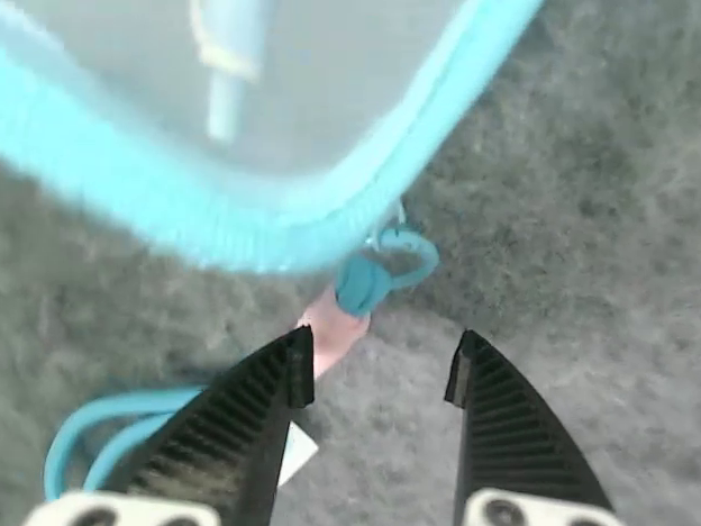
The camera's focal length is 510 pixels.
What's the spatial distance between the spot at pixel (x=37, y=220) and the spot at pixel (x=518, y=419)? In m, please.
approx 0.132m
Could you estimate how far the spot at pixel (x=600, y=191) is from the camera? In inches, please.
5.2in, roughly.
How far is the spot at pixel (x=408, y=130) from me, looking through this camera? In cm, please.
12.9cm or so.
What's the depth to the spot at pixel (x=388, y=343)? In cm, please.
Roughly 14.8cm from the viewpoint.
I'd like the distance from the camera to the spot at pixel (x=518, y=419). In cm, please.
I'd say 9.9cm.
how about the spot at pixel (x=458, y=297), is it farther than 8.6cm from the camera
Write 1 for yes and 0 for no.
1
